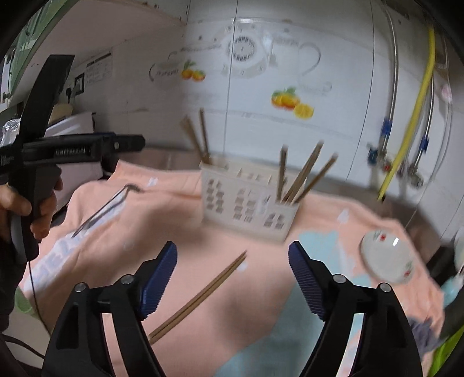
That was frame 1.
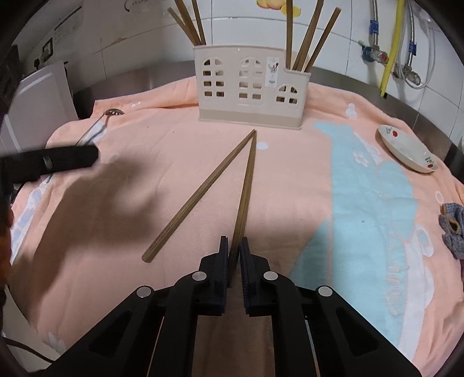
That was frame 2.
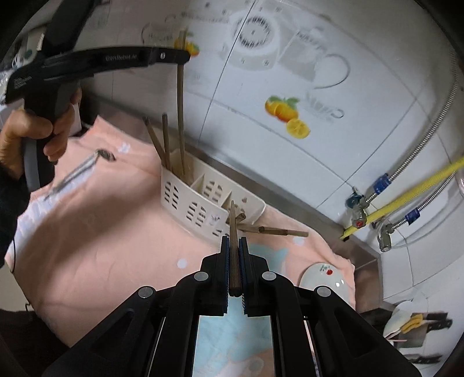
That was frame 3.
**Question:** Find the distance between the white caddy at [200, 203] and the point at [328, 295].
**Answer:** around 25.3cm

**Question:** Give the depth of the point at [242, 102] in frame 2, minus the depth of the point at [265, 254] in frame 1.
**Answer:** -7.2cm

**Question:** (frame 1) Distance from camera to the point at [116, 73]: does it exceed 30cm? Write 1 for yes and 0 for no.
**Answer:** 1

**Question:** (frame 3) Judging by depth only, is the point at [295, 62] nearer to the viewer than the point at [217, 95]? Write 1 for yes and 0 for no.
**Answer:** 1

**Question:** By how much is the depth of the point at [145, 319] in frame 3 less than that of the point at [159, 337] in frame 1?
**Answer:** 13.2cm

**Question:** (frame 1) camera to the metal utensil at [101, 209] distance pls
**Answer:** around 37.6cm

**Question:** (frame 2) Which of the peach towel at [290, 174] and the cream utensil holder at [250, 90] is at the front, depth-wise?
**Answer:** the peach towel

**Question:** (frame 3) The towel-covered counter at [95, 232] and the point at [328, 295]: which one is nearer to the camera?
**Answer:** the point at [328, 295]

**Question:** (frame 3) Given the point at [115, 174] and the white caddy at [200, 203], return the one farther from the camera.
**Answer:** the point at [115, 174]

